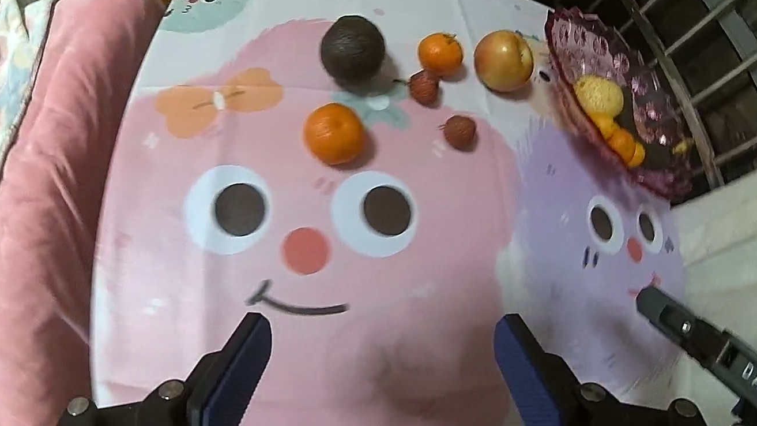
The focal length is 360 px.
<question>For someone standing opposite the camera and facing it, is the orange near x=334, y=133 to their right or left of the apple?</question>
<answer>Right.</answer>
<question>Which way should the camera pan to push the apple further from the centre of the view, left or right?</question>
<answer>Left.</answer>
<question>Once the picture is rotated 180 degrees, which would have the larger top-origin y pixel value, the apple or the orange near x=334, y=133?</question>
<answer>The apple.</answer>
